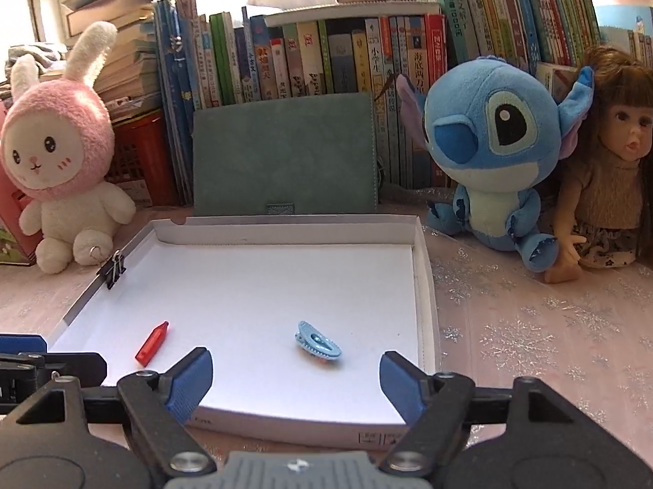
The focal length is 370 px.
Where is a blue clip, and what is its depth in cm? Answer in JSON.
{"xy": [310, 340], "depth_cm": 26.2}
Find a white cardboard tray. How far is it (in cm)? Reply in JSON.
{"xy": [233, 283], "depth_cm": 34.7}
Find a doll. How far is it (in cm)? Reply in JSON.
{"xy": [613, 180], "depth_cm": 26.6}
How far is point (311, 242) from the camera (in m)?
0.382
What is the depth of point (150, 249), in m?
0.407
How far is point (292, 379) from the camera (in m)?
0.250
